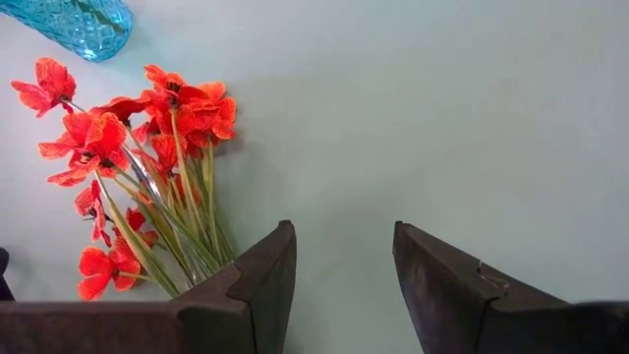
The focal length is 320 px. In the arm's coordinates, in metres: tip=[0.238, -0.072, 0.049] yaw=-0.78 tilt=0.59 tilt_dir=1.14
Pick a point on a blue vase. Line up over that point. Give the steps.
Blue vase: at (85, 25)
Spot straight below the gripper: (363, 238)
Error right in the picture ≈ -0.189 m
Error up in the picture ≈ 0.148 m
Picture right, in the arm's axes = (cos(yaw), sin(yaw)) = (cos(-0.78), sin(-0.78)) = (0.711, -0.703)
Picture up, in the arm's axes = (-sin(yaw), cos(yaw)) = (0.703, 0.711)
Move = error right * picture right + error up * picture up = -0.189 * (0.711, -0.703) + 0.148 * (0.703, 0.711) = (-0.030, 0.238) m
Goal = tip + move = (0.238, -0.072) + (-0.030, 0.238) = (0.208, 0.166) m
Distance to move = sqrt((-0.030)^2 + 0.238^2) = 0.240 m
Lined up already (within 0.02 m)? 0.240 >= 0.02, so no
